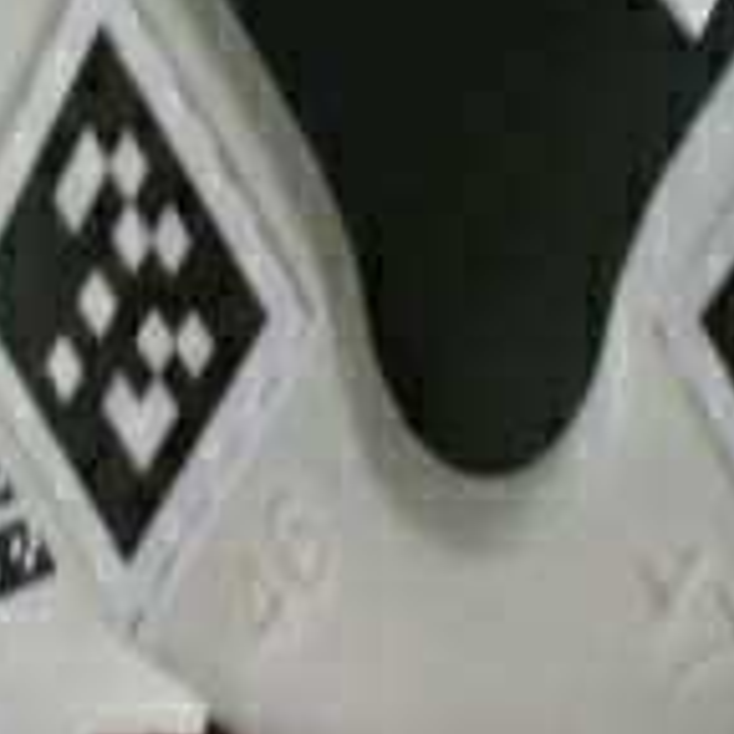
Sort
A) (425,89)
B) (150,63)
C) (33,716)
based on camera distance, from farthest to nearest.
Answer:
(33,716) → (425,89) → (150,63)

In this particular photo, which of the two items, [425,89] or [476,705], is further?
[425,89]

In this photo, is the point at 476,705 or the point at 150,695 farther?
the point at 150,695

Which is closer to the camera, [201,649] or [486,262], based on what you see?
[201,649]

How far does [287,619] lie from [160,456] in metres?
0.014

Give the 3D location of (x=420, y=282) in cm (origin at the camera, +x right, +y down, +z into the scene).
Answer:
(1.3, -1.1, 19.1)

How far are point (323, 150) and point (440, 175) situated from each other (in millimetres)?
28

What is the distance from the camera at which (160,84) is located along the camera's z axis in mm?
69

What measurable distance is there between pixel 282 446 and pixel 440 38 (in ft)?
0.409

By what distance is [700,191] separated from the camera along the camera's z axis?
0.063 metres

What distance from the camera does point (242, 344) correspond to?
0.072 meters

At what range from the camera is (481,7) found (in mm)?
184

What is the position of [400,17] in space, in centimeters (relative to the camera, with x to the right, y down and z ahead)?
(0.8, -4.6, 18.7)

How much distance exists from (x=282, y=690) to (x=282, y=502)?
0.037ft

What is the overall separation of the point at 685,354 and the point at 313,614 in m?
0.036

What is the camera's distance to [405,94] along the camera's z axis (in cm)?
18.8

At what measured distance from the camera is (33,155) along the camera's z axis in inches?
2.80

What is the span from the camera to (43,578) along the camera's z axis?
0.676 ft

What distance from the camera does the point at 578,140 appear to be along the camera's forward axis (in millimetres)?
184

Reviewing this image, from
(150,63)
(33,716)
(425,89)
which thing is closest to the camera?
(150,63)

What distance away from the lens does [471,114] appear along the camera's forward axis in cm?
18.6

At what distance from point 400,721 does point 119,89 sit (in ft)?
0.134

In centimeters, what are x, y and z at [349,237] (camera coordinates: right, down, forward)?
(-0.4, -1.7, 19.2)
